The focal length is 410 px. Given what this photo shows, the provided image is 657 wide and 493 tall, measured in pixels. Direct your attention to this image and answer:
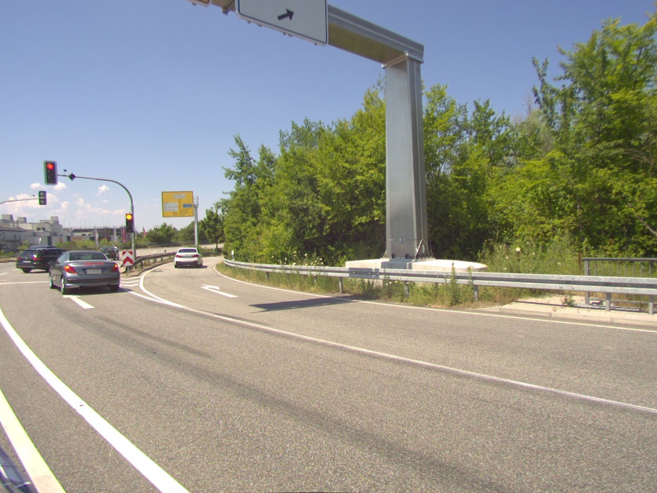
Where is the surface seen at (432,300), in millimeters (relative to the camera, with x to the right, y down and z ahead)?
(2687, 1355, 10743)

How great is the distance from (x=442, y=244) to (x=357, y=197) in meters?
4.75

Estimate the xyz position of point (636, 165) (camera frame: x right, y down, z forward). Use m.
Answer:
(10.20, -2.62, 13.97)

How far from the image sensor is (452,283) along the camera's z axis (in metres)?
10.3

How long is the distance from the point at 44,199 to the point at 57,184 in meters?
20.5

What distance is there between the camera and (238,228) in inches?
1145

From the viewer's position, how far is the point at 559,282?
881 cm

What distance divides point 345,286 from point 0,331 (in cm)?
927

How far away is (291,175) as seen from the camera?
19271mm

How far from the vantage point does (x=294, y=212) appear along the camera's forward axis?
58.4 ft

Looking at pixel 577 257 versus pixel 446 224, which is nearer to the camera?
pixel 577 257

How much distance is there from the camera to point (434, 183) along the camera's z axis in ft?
55.6

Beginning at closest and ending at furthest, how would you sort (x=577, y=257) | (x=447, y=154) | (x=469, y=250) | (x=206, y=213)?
(x=577, y=257)
(x=447, y=154)
(x=469, y=250)
(x=206, y=213)

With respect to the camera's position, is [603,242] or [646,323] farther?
[603,242]

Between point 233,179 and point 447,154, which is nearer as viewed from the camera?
point 447,154

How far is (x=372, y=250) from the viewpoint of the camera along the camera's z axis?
19494 millimetres

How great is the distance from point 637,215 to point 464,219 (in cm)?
611

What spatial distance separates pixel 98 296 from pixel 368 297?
8.33m

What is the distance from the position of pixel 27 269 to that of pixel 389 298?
22.1 meters

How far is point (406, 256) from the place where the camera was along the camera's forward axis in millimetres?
13702

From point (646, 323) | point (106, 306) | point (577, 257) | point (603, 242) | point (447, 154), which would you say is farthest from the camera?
point (447, 154)

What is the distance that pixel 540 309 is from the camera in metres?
8.73

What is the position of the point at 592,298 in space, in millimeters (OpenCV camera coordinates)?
(5852, 1112, 9325)
